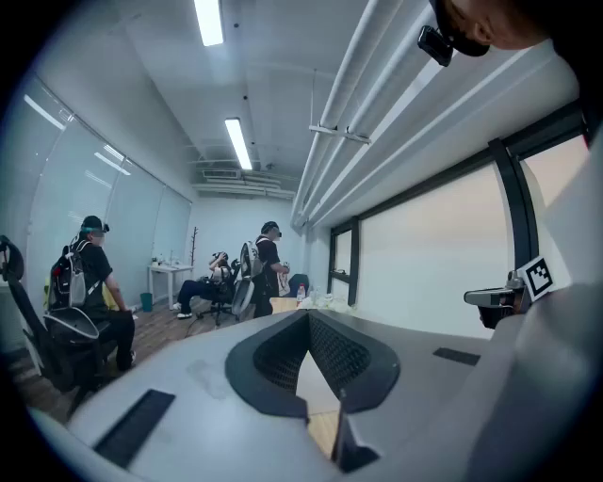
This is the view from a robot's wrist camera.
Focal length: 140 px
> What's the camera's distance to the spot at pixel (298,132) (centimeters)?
Roughly 205.1 cm.
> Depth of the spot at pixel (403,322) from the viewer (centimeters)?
It's roughly 98.3 cm from the lens.
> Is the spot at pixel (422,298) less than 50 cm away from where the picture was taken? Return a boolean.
False
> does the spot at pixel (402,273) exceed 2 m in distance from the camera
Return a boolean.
False
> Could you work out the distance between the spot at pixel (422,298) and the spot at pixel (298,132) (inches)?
Best guess: 108.3 in.
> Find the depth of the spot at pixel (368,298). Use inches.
60.0 in, roughly.
